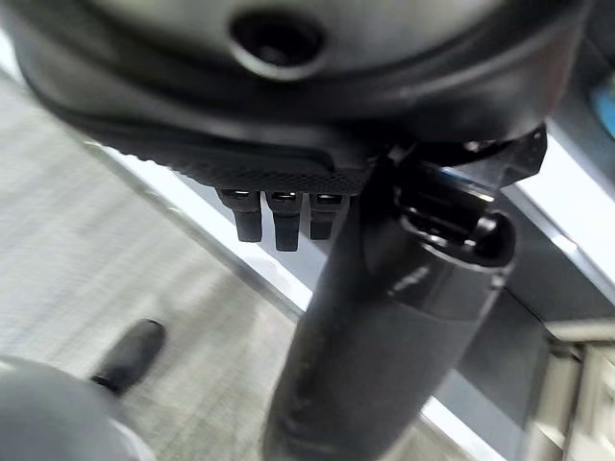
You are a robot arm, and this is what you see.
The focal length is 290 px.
Question: Which is nearer to us in this shot, the surface at column 63, row 313 or the surface at column 595, row 190? Answer in a sentence.
Answer: In the depth comparison of the surface at column 63, row 313 and the surface at column 595, row 190, the closer one is the surface at column 595, row 190.

Question: How far away does the surface at column 376, row 433 sit from the point where this was shot? Answer in a sentence.
Answer: From where the picture was taken, the surface at column 376, row 433 is about 8.2 centimetres away.

Question: Is the surface at column 300, row 379 nearer than 5 centimetres to the camera or not? True or false?
Answer: False.

Question: Quick one: depth of the surface at column 357, row 387? Answer in a sentence.
Answer: Relative to the camera, the surface at column 357, row 387 sits at a depth of 7.7 centimetres.

